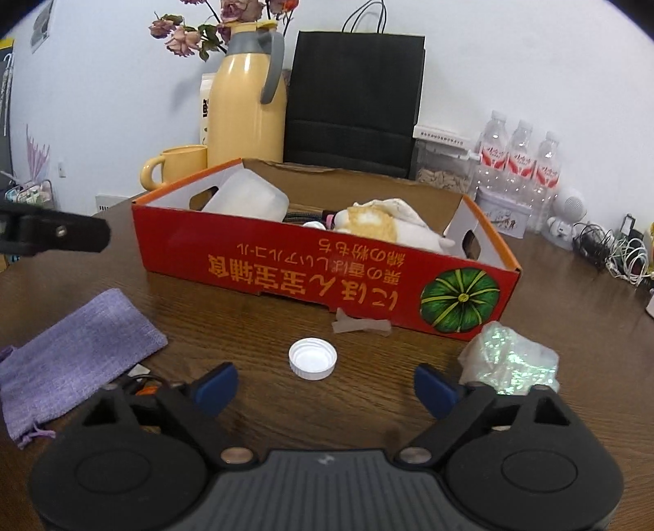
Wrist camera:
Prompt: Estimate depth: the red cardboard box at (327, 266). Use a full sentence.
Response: Seen from the camera, the red cardboard box at (327, 266) lies at a depth of 8.5 inches.

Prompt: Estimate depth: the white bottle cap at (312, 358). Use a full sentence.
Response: Seen from the camera, the white bottle cap at (312, 358) lies at a depth of 7.4 inches.

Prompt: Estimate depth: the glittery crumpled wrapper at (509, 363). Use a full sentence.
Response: Seen from the camera, the glittery crumpled wrapper at (509, 363) lies at a depth of 5.3 inches.

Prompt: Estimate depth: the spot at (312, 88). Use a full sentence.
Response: Seen from the camera, the spot at (312, 88) lies at a depth of 19.2 inches.

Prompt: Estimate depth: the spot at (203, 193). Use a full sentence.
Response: Seen from the camera, the spot at (203, 193) lies at a depth of 13.2 inches.

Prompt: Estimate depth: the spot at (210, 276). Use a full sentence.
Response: Seen from the camera, the spot at (210, 276) lies at a depth of 9.7 inches.

